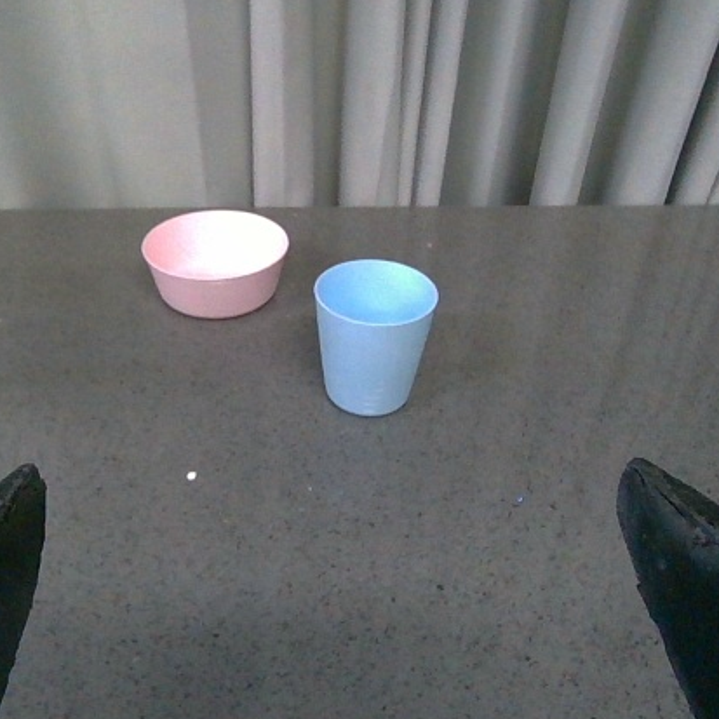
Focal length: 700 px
Input: Give the depth of the cup located at (378,303) relative to the camera.
Options: 4442 mm | 2108 mm | 1001 mm | 475 mm
Output: 475 mm
Input: Which way is the cup located at (378,303) from the gripper, left or right?
Options: left | right
Output: right
